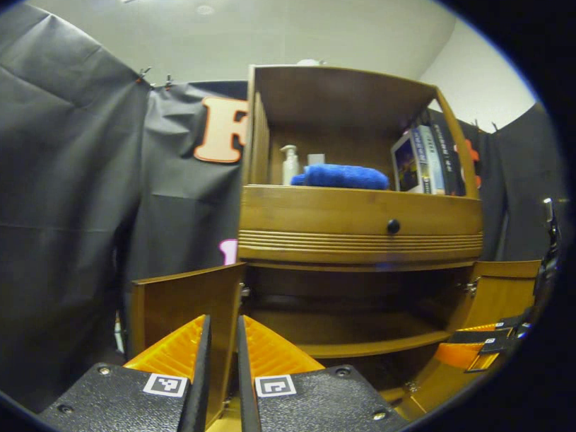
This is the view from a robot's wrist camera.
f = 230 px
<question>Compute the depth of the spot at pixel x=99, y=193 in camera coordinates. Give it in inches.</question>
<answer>16.8 in</answer>
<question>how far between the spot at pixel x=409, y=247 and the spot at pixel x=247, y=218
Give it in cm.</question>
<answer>29.8 cm</answer>
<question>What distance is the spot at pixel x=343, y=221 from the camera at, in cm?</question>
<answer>37.6 cm</answer>
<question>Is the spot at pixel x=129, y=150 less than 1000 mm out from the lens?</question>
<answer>yes</answer>
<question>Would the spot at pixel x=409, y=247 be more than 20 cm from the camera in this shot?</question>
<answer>yes</answer>
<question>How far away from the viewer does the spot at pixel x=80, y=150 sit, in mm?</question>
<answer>363 mm</answer>
